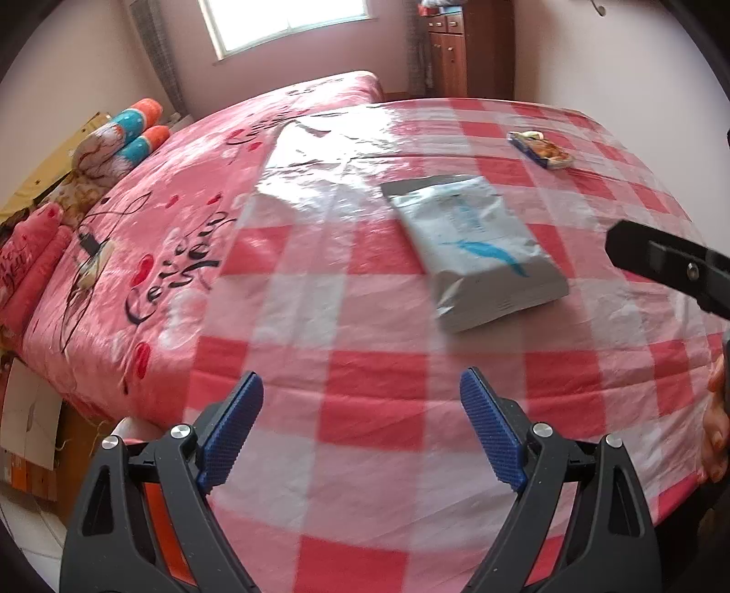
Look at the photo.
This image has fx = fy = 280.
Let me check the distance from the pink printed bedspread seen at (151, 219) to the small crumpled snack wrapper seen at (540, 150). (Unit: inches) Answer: 33.4 in
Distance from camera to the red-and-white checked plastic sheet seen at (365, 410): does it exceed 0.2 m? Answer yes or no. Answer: no
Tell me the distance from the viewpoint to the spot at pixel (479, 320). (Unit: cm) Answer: 15.0 cm
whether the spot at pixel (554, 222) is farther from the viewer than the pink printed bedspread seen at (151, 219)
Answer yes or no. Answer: no
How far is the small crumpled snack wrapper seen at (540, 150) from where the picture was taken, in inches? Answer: 9.4 in
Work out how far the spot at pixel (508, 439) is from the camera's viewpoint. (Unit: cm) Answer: 6.6 cm
